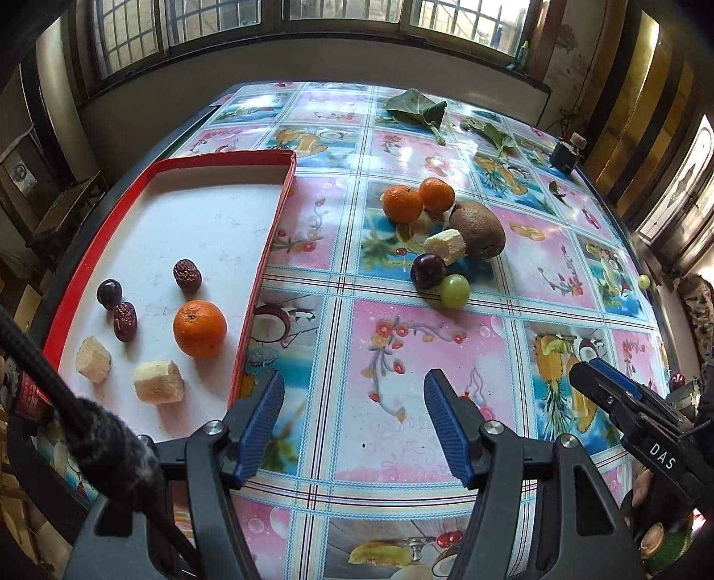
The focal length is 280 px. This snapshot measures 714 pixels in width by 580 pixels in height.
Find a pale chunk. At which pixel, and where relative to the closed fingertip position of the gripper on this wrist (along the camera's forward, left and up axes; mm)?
(444, 244), offset (77, -72, 80)

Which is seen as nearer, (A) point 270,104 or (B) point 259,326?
(B) point 259,326

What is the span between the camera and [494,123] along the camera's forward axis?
426mm

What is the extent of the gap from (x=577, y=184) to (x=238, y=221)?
0.59 m

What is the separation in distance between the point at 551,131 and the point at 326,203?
1.55 metres

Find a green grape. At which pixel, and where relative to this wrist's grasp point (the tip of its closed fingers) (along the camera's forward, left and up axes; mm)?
[454, 291], offset (60, -73, 42)

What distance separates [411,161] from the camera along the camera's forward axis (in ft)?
1.02

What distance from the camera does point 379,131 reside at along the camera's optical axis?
35.2cm

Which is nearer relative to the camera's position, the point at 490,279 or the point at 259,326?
the point at 259,326

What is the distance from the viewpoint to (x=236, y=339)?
0.17 m

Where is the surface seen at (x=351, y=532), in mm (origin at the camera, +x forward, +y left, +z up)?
(117, 2, -132)

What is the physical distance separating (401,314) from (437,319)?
0.03 m

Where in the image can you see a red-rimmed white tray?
(268, 232)

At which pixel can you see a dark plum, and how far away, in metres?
(427, 270), 0.195 metres

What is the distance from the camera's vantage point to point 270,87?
1.413 ft

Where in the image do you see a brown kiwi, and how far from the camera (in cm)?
(478, 229), 20.5 cm

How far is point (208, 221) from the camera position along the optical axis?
0.753ft

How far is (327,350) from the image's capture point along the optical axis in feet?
0.59

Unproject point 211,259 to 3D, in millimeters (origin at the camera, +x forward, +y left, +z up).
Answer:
(207, 120, 36)

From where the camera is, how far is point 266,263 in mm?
198

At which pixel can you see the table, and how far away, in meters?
(402, 357), 0.180 meters

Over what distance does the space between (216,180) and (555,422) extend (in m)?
0.40

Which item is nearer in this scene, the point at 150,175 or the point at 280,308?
the point at 280,308
